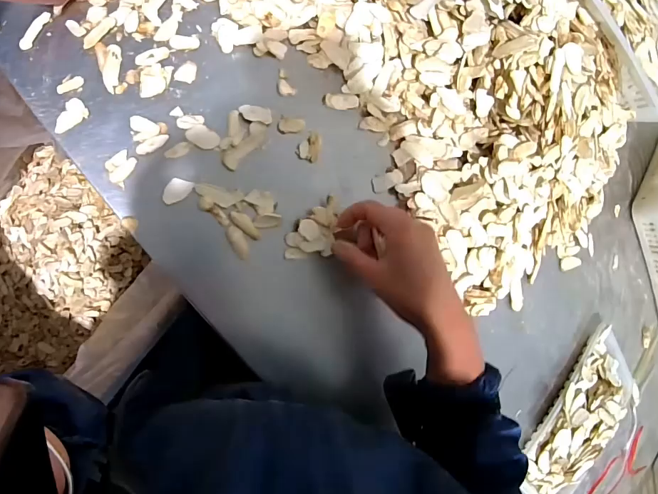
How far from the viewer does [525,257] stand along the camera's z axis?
1.745 feet

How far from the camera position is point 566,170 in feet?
1.50

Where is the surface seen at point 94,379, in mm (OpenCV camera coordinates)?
(-274, 165, 454)

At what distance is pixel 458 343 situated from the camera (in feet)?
1.13

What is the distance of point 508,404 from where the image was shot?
0.54 metres

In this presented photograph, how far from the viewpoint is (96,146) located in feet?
1.16

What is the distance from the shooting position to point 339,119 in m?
0.45

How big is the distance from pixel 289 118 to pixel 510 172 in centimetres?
23.5

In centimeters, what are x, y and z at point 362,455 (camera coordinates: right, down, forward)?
(2.7, 13.3, 26.0)

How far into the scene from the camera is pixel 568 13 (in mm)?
356

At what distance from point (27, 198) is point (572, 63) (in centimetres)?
88.6

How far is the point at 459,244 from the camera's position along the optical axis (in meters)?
0.45

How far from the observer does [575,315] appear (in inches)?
23.13

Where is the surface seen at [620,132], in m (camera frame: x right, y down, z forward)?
(0.387, -0.135, 0.457)
